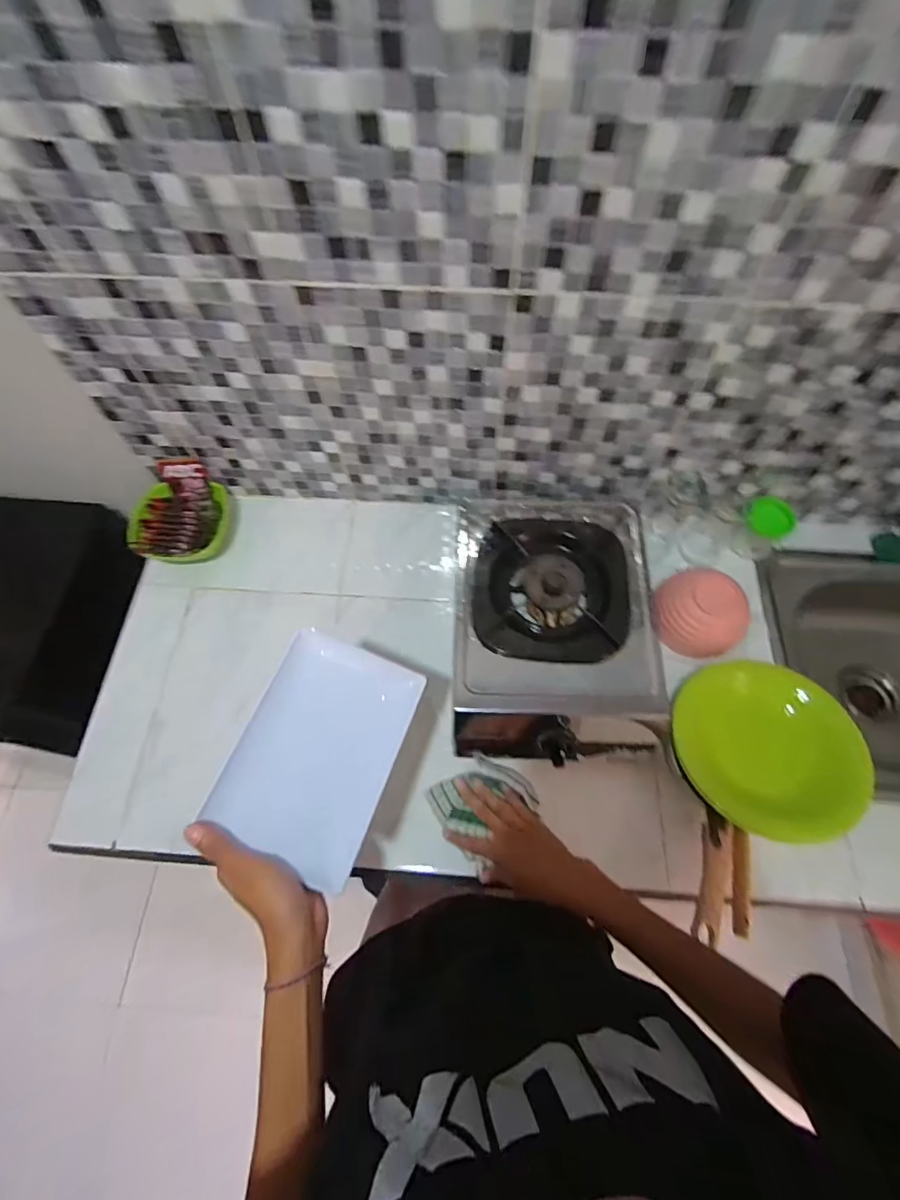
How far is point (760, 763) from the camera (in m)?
0.635
